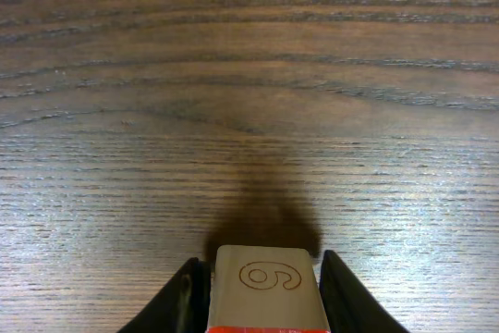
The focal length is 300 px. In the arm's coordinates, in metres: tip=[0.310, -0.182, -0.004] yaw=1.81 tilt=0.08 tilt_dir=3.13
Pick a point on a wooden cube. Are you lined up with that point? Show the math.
Wooden cube: at (264, 283)
Spot straight below the gripper: (250, 261)
Offset right in the picture ≈ 0.003 m
Offset up in the picture ≈ 0.008 m (as if seen from straight overhead; perspective puts the point's pixel below the landing spot)
Picture right, in the arm's axes = (cos(yaw), sin(yaw)) = (cos(1.81), sin(1.81)) = (-0.237, 0.972)
Picture up, in the arm's axes = (-sin(yaw), cos(yaw)) = (-0.972, -0.237)
Move = offset right · picture right + offset up · picture up = 0.003 · (-0.237, 0.972) + 0.008 · (-0.972, -0.237) = (-0.008, 0.001) m
Target = tip + move = (0.310, -0.182) + (-0.008, 0.001) = (0.302, -0.181) m
Length of the move = √((-0.008)² + 0.001²) = 0.008 m
Lined up (within 0.02 m)? 0.008 < 0.02, so yes
